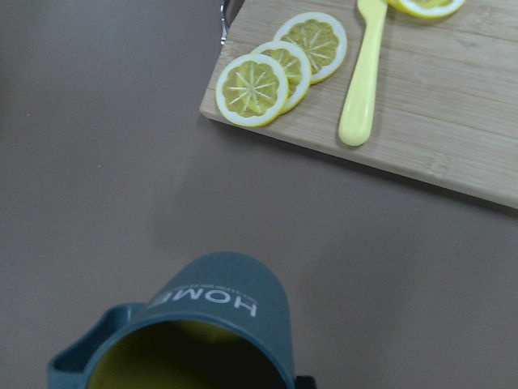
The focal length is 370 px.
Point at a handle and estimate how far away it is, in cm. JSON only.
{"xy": [354, 126], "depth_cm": 26.7}
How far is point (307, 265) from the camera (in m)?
0.28
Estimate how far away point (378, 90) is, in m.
0.27
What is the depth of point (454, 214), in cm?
26.1
